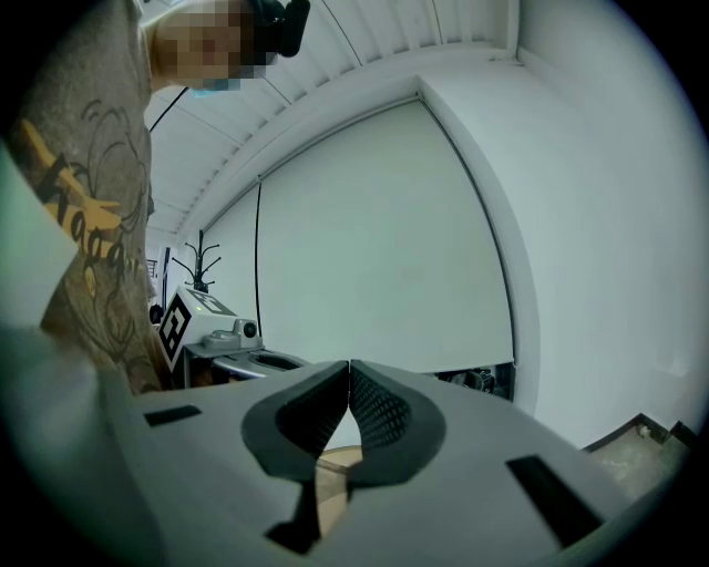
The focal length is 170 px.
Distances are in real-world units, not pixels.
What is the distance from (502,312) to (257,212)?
2.06 meters

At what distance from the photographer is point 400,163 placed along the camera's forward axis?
2.979 ft

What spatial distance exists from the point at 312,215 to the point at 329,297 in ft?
2.01

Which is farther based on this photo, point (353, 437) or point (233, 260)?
point (233, 260)

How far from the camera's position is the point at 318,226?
44.15 inches

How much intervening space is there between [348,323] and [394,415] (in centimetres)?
90.9

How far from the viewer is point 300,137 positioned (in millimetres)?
1257

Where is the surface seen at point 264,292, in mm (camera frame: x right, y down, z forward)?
(-731, 95, 1305)

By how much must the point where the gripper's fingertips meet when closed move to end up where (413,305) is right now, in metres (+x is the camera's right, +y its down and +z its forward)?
(0.318, 0.066, 0.705)

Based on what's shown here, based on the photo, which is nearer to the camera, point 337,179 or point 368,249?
point 368,249

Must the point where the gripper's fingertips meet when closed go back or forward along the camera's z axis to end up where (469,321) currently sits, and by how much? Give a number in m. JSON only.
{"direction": "forward", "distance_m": 0.583}

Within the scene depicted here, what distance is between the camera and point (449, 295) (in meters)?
0.74

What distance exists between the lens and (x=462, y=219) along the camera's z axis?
0.74m

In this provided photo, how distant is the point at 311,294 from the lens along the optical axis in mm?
1086

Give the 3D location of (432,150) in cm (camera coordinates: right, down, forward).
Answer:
(50.1, -81.9, 82.5)

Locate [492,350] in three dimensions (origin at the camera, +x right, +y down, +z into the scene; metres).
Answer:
(0.665, 0.327, 0.624)

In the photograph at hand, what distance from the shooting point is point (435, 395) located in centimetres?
6.3

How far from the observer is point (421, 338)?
778mm

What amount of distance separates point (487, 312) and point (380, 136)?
132.1 cm

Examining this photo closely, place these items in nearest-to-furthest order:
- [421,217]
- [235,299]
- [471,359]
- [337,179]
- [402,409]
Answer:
[402,409] → [471,359] → [421,217] → [337,179] → [235,299]

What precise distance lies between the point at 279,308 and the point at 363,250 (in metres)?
0.77

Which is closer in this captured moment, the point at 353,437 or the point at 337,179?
the point at 353,437

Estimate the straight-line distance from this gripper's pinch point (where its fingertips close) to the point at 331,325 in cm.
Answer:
92.3

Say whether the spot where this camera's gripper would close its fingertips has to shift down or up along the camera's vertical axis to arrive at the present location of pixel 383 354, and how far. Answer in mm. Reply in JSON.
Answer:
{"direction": "down", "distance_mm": 340}

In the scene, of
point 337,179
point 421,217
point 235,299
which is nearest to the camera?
point 421,217

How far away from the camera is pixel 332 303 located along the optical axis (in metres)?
1.01

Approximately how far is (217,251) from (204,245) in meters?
0.68
